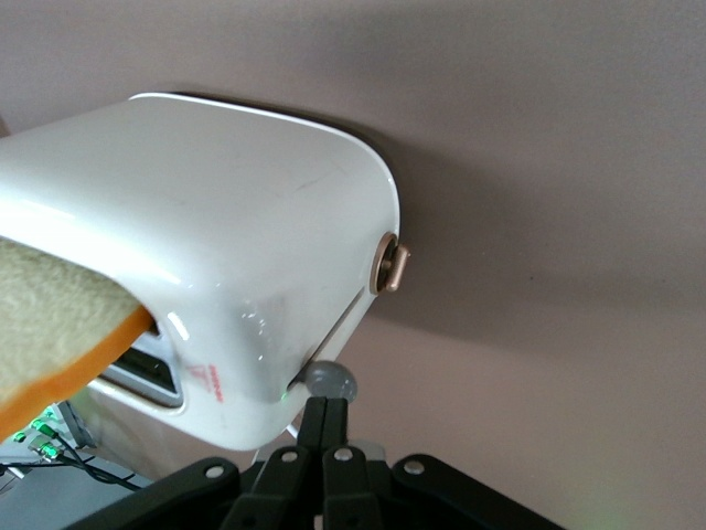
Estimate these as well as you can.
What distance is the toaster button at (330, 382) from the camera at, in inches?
7 in.
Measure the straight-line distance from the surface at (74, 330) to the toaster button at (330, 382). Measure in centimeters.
11 cm.
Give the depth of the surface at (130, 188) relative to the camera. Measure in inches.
7 in.
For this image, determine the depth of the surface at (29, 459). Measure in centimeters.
78 cm.
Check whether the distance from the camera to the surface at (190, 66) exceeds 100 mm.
Yes.
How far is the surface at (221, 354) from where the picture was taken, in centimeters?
17 cm.
